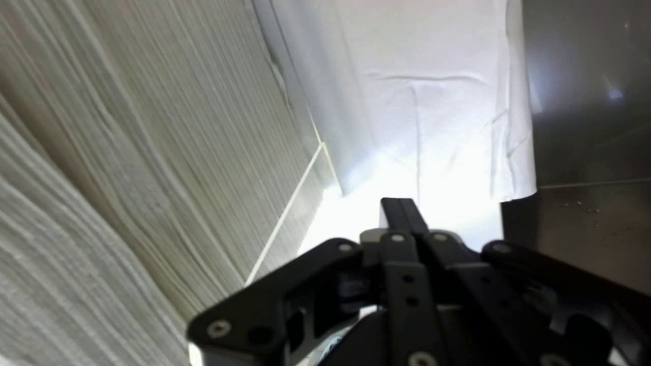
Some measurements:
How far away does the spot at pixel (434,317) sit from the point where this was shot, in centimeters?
About 8.2 centimeters.

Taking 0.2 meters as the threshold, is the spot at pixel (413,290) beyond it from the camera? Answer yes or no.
no

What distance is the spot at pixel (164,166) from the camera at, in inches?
Depth: 5.5 inches.

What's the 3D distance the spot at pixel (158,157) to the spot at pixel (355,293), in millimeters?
I get 87 millimeters.

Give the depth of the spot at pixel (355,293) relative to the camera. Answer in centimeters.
Depth: 12.3 centimeters.

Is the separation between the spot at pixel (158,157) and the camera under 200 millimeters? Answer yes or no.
yes

